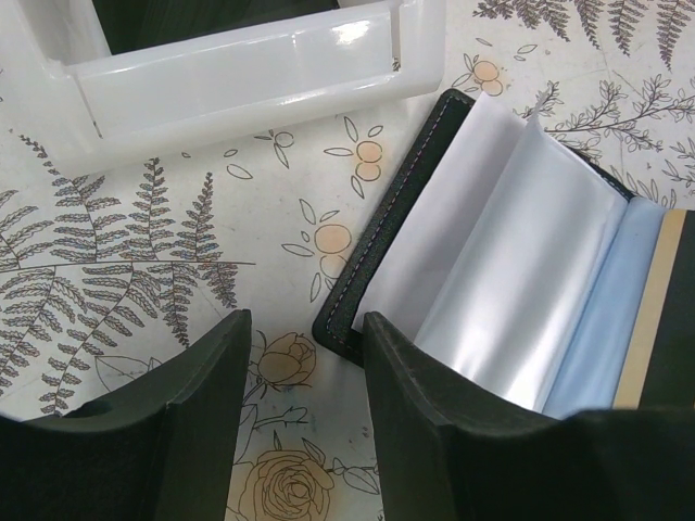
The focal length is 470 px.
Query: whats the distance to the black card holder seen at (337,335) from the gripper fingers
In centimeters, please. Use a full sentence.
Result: The black card holder seen at (337,335) is located 1.1 cm from the end effector's fingertips.
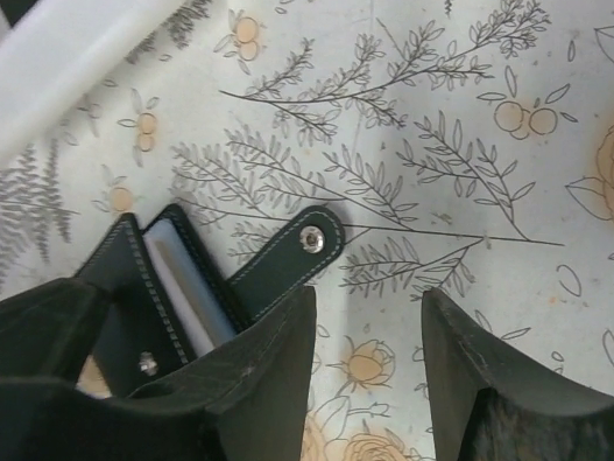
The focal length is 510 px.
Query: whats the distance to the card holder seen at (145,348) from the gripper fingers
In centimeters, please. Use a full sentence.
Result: The card holder seen at (145,348) is located 11.3 cm from the end effector's fingertips.
